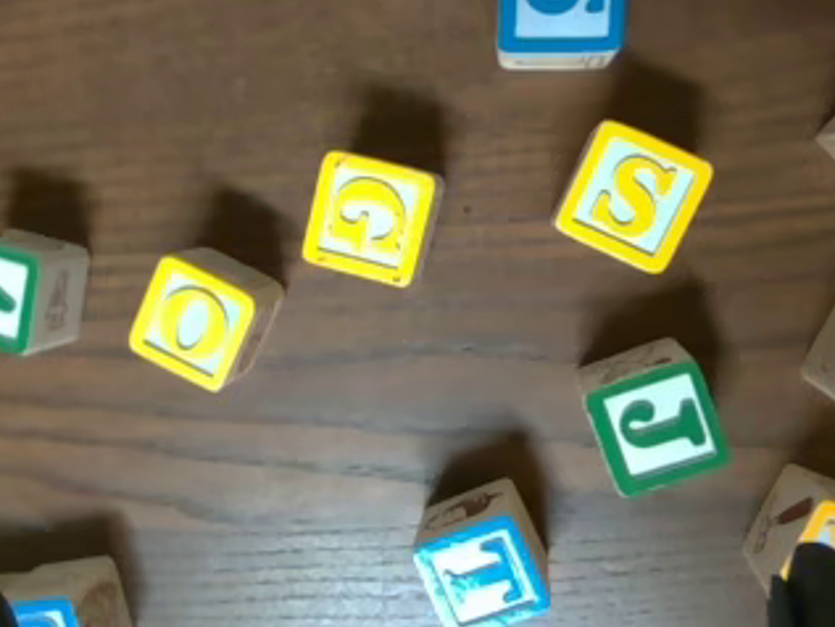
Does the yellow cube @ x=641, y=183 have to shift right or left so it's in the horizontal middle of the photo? Left
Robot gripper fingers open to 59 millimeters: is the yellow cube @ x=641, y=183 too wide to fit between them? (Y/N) N
